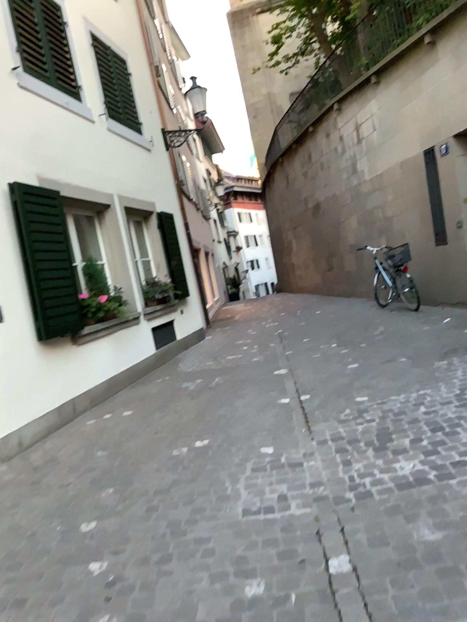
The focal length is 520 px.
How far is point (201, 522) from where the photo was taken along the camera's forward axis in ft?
9.03

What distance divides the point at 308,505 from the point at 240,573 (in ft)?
2.12

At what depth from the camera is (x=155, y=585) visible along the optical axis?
2.24 metres

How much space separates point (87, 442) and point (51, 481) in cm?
73

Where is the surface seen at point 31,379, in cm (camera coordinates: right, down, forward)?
(-184, 69, 474)

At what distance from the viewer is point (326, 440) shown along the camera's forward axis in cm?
364

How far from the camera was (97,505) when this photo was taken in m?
3.15

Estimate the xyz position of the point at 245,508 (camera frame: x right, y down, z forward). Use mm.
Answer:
(73, 1121, 2846)

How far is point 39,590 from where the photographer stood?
236cm

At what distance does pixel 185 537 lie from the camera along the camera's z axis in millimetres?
2625

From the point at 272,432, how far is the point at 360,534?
1.63 m

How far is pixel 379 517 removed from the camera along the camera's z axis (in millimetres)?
2498

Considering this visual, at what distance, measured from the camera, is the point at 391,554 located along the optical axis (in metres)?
2.19

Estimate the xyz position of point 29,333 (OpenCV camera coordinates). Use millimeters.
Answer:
(-1896, 268, 4832)

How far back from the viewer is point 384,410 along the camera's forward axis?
12.9 ft
